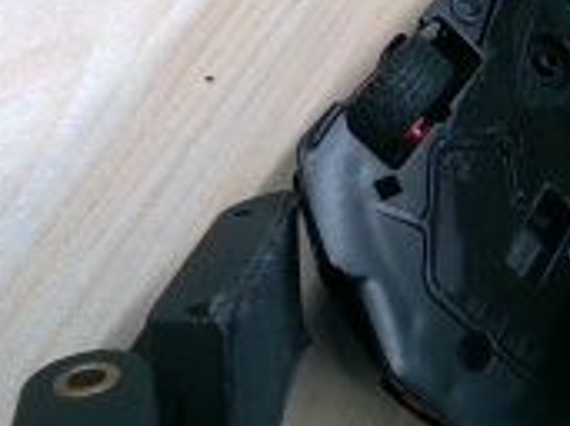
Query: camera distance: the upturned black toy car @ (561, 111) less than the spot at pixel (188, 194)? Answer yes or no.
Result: yes
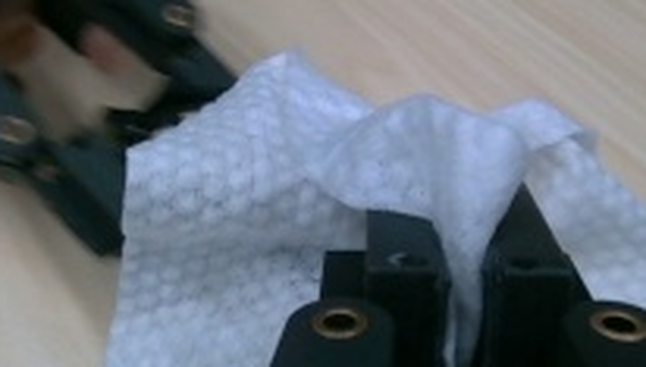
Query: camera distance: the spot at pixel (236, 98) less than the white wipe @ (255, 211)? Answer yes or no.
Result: no
